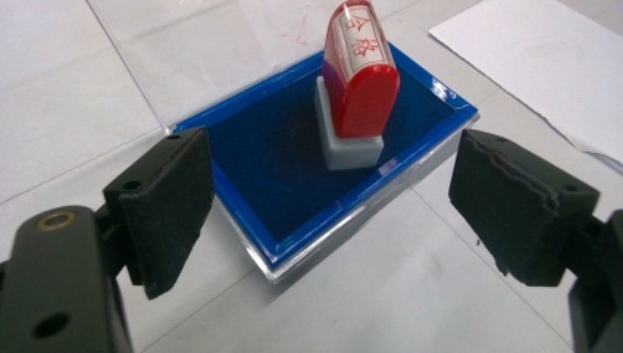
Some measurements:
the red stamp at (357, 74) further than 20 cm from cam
Nope
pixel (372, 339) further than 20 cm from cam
Nope
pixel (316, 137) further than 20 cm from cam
Nope
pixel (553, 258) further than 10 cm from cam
Nope
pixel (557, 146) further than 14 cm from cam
Yep
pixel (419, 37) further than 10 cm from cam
Yep
